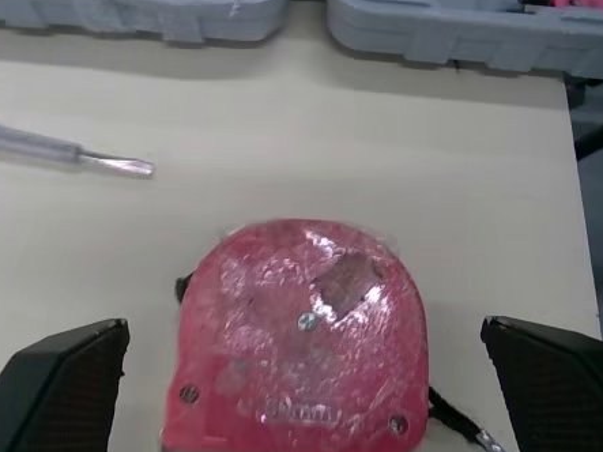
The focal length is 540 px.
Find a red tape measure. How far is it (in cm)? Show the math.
Position in the image: (300, 343)
Endpoints: (177, 345), (426, 339)
Size in pixels = √((426 - 177)² + (345 - 339)²) = 249 px
Actual size ≈ 5.8 cm
Distance from the camera = focal length · actual size / size in pixels = 540 · 5.8 / 249 = 12.6 cm
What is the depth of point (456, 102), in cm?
15.8
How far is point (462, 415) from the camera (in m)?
0.119
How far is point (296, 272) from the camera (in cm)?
13.0
